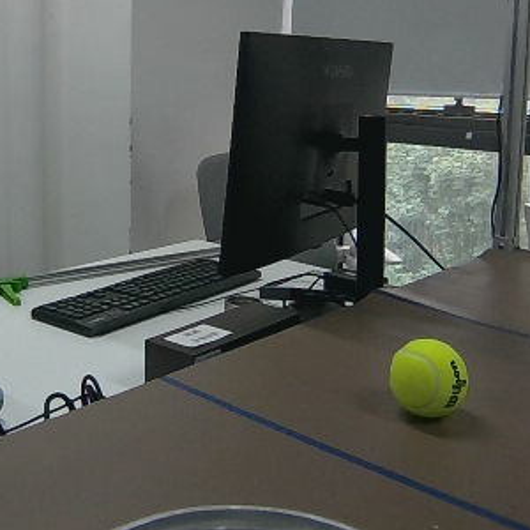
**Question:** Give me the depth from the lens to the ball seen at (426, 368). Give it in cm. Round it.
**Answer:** roughly 71 cm

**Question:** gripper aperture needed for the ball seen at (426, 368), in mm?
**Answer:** roughly 66 mm

